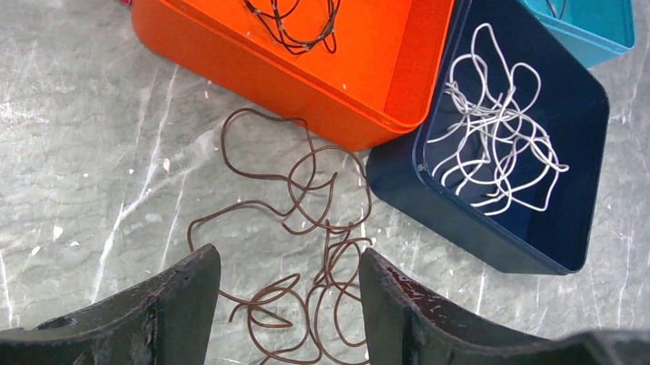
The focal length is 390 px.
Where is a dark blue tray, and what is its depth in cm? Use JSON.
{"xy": [501, 239], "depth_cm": 28.0}
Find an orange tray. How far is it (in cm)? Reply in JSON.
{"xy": [357, 113], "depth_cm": 23.5}
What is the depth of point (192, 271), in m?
0.11
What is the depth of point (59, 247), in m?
0.20
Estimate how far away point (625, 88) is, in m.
0.49
